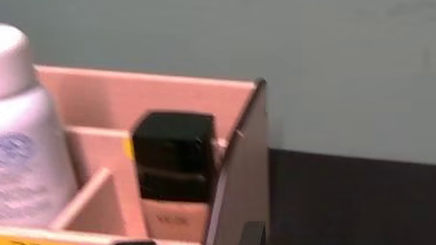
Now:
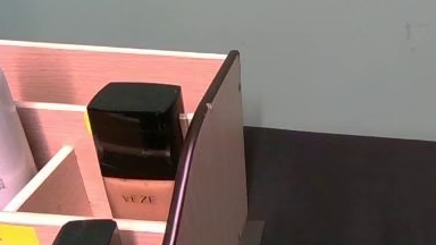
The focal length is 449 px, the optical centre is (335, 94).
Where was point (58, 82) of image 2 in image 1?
[97, 106]
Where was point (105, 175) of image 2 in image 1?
[143, 197]
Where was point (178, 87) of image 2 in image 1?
[212, 115]
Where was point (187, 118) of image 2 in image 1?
[219, 143]
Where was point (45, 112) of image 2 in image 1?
[88, 136]
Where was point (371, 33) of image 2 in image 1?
[389, 60]
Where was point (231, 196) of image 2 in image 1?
[255, 218]
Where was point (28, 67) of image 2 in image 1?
[71, 93]
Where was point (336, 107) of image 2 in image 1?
[354, 130]
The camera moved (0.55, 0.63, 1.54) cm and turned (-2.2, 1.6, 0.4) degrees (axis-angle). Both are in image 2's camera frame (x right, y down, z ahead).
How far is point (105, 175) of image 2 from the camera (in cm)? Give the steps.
In image 1: (143, 197)
Lens distortion: small
Corrected for the turn = (143, 197) rotated by (2.2, -1.6, -0.4) degrees = (130, 182)
Disparity in x = 130 - 105 = 25 px
Pixels from centre = 130 - 335 = -205 px
Depth = (focal length * move right - pixels from centre * move ahead) / disparity = (449 * 0.55 - (-205) * 1.54) / 25 = (246.95 - (-315.7)) / 25 = 562.65 / 25 = 22.5 cm
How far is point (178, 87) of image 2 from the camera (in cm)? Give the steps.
In image 1: (212, 115)
Lens distortion: small
Corrected for the turn = (212, 115) rotated by (2.2, -1.6, -0.4) degrees = (199, 99)
Disparity in x = 199 - 178 = 21 px
Pixels from centre = 199 - 335 = -136 px
Depth = (focal length * move right - pixels from centre * move ahead) / disparity = (449 * 0.55 - (-136) * 1.54) / 21 = (246.95 - (-209.44)) / 21 = 456.39 / 21 = 21.7 cm
